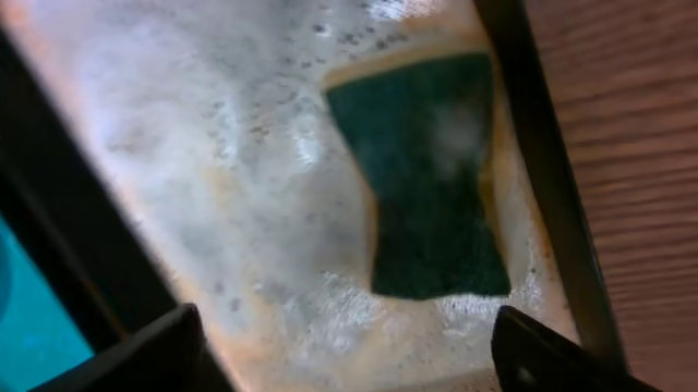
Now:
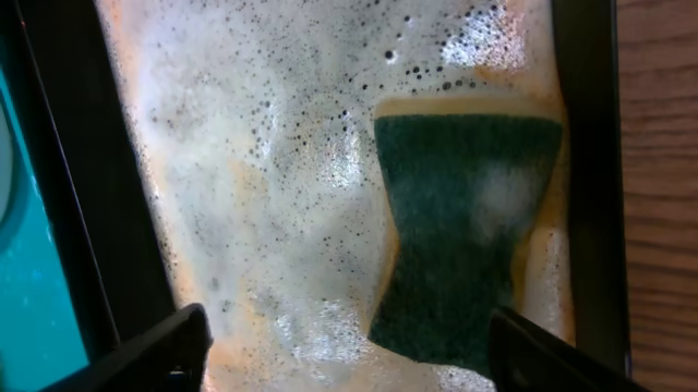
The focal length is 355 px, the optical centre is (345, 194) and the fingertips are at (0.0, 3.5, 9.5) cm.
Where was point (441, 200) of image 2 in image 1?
[401, 151]
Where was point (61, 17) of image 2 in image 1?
out of view
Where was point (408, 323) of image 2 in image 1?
[402, 269]
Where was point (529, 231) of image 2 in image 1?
[487, 158]
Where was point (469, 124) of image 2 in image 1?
[408, 75]
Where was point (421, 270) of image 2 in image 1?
[401, 219]
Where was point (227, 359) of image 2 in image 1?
[250, 353]
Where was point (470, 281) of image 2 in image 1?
[446, 216]
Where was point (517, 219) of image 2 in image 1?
[473, 149]
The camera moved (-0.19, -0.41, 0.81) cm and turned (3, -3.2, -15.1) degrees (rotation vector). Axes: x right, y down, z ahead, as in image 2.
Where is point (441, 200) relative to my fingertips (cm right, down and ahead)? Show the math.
In image 1: (401, 151)
Lens distortion: small
Without the rotation = (401, 151) rotated by (-3, 3.2, 15.1) degrees = (428, 188)
Disparity in x = 428 − 441 = -13 px
Pixels from centre = 428 − 345 = 83 px
Depth = (focal length × move right − pixels from centre × move ahead) ÷ disparity = (355 × (-0.19) − 83 × 0.81) ÷ (-13) = (-67.45 − 67.23) ÷ (-13) = -134.68 ÷ (-13) = 10.4 cm
Right of the camera = (x − centre x) × depth ÷ focal length = (441 − 345) × 10.4 ÷ 355 = 2.8 cm
Down from the camera = (y − centre y) × depth ÷ focal length = (200 − 194) × 10.4 ÷ 355 = 0.2 cm
Offset = (right, down, depth) − fingertips = (2.8, 0.2, 10.4) − (0.0, 3.5, 9.5) = (2.8, -3.3, 0.9) cm
Between the fingers? no
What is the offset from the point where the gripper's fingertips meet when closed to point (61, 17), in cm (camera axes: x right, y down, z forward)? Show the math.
In image 1: out of view, so can't triangulate
Depth by eye ≈ 15.2 cm
Right of the camera ≈ -12.3 cm
Down from the camera ≈ -7.7 cm
Offset = (right, down, depth) − fingertips = (-12.3, -7.7, 15.2) − (0.0, 3.5, 9.5) = (-12.3, -11.2, 5.7) cm
Between the fingers? no
